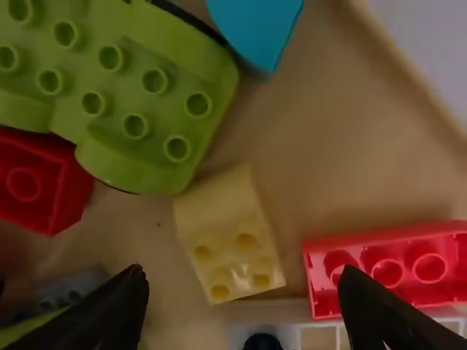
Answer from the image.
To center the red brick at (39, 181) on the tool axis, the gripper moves 0.073 m left and 0.026 m up.
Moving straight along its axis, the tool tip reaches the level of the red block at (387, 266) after 0.014 m.
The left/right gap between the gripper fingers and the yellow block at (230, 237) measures 0.004 m left.
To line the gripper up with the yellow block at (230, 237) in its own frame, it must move 0.004 m up.
